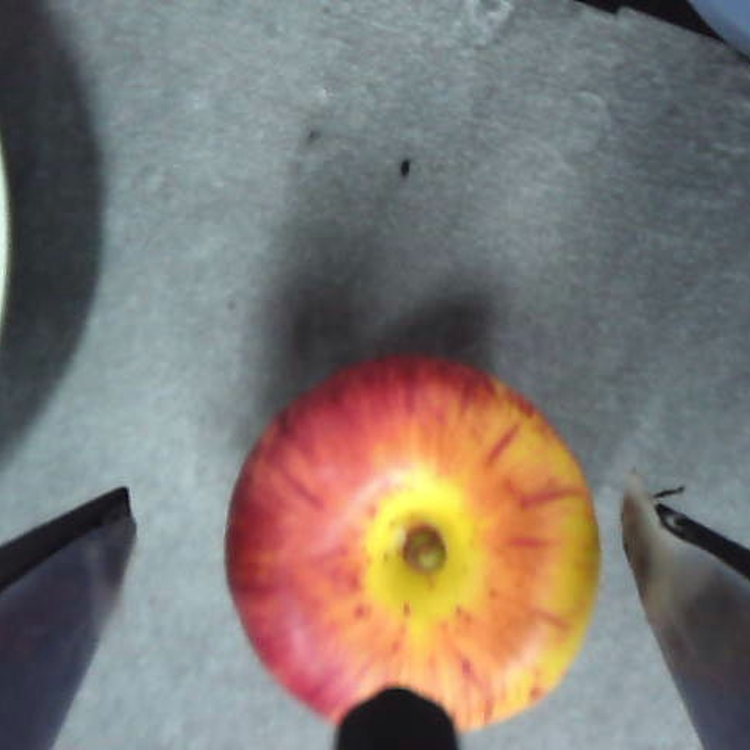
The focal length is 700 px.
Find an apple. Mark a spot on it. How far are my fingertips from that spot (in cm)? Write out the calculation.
Where the fingertips would meet: at (385, 508), depth ≈ 13.4 cm
Apple: at (413, 539), depth ≈ 12.0 cm
Ahead = object depth − fingertip depth = 12.0 − 13.4 = -1.4 cm
Right of the fingertips ≈ 0.5 cm
Down from the fingertips ≈ 0.3 cm
Straight-line distance = √(ahead² + right² + down²) = √((-1.4)² + 0.5² + 0.3²) = 1.5 cm
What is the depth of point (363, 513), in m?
0.119
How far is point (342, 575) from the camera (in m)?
0.119
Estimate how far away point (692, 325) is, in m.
0.179
